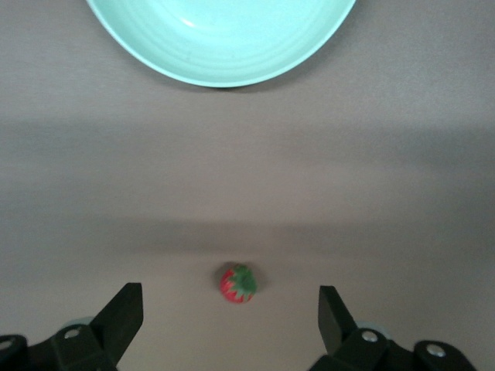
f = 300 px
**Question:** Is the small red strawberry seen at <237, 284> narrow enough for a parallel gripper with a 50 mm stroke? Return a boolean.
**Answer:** True

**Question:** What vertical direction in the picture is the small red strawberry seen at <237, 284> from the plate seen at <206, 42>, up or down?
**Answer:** Down.

